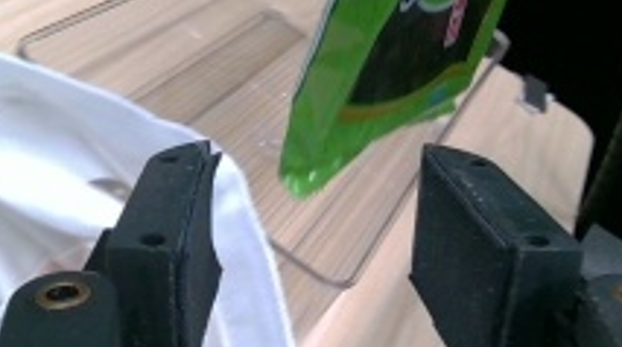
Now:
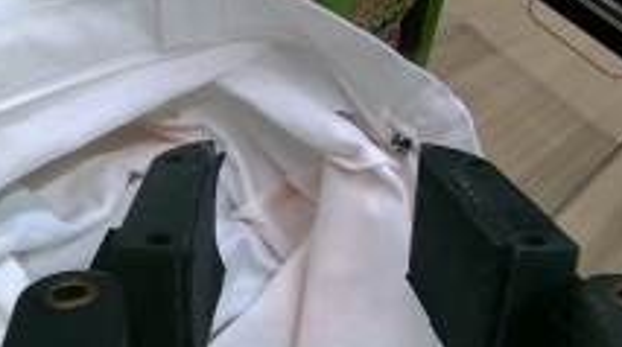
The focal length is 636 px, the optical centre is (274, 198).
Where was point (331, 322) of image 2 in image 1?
out of view
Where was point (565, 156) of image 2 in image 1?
[386, 146]
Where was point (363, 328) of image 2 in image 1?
out of view
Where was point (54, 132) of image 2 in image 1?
out of view
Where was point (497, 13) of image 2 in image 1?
out of view
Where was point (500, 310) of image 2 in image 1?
on the gripper
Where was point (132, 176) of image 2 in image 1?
out of view
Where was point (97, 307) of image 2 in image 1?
on the gripper
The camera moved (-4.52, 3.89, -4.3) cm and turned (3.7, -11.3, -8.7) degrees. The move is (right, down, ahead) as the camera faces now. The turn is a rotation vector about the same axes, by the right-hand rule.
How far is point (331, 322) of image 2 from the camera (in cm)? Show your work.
In image 1: out of view, so can't triangulate
Estimated depth ≈ 25.4 cm
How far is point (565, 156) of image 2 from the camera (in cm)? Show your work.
In image 1: (386, 146)
Lens distortion: small
With the camera's turn undone = (386, 146) rotated by (-3.7, 11.3, 8.7) degrees = (525, 214)
Parallax in y = 214 − 156 = 58 px
Pixels from centre = 214 − 198 = 16 px
Depth = (focal length × move down − pixels from centre × move ahead) ÷ parallax = (636 × 3.89 − 16 × (-4.3)) ÷ 58 = (2474.04 − (-68.8)) ÷ 58 = 2542.84 ÷ 58 = 43.8 cm
